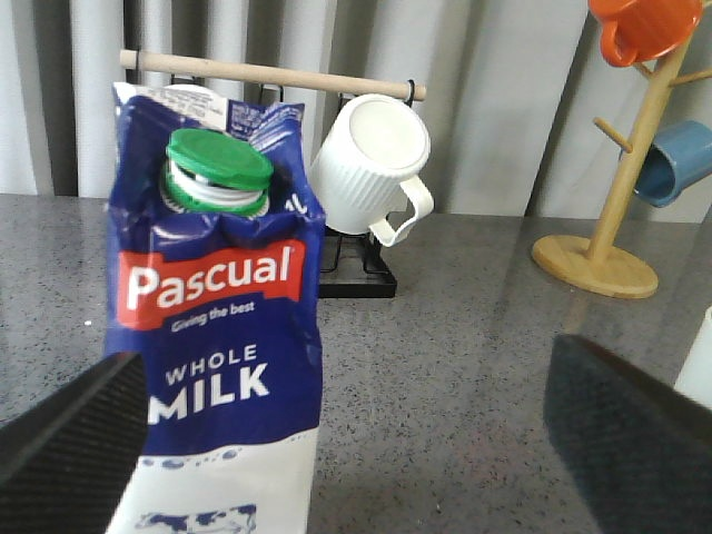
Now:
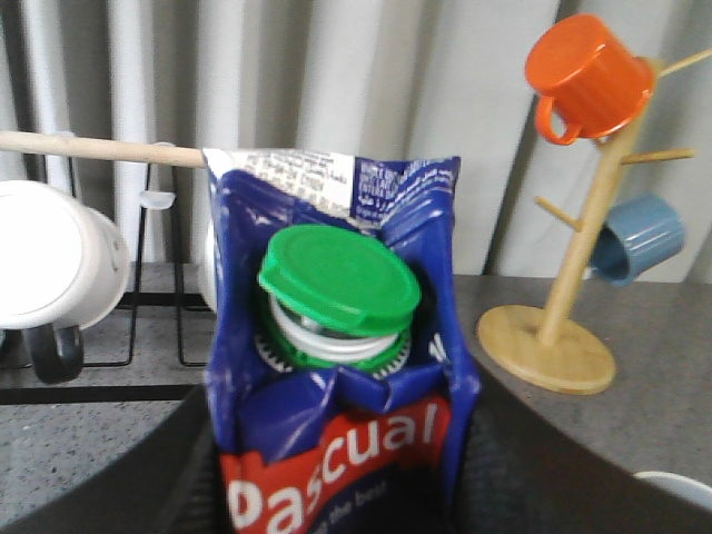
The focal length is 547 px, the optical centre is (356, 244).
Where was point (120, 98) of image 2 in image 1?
[217, 43]
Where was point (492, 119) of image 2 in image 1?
[540, 64]
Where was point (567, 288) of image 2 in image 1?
[616, 209]
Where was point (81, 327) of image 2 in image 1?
hidden
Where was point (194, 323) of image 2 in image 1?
hidden
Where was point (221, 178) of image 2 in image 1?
moved
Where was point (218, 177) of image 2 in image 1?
moved
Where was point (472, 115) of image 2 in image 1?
[522, 60]
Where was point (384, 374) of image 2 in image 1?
moved
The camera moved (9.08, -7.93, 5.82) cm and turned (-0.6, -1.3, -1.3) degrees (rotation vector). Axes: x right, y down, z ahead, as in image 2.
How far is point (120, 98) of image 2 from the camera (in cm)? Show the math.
In image 1: (217, 43)
Lens distortion: small
Without the rotation = (217, 43) rotated by (0.6, 1.3, 1.3) degrees = (234, 35)
Parallax in x = 234 - 120 = 114 px
Pixels from centre = 234 - 356 = -122 px
Depth = (focal length * move right - pixels from centre * move ahead) / parallax = (547 * 9.08 - (-122) * 5.82) / 114 = (4966.76 - (-710.04)) / 114 = 5676.8 / 114 = 49.8 cm
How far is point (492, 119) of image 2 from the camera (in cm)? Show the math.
In image 1: (540, 64)
Lens distortion: small
Without the rotation = (540, 64) rotated by (0.6, 1.3, 1.3) degrees = (559, 61)
Parallax in x = 559 - 492 = 67 px
Pixels from centre = 559 - 356 = 203 px
Depth = (focal length * move right - pixels from centre * move ahead) / parallax = (547 * 9.08 - 203 * 5.82) / 67 = (4966.76 - 1181.46) / 67 = 3785.3 / 67 = 56.5 cm
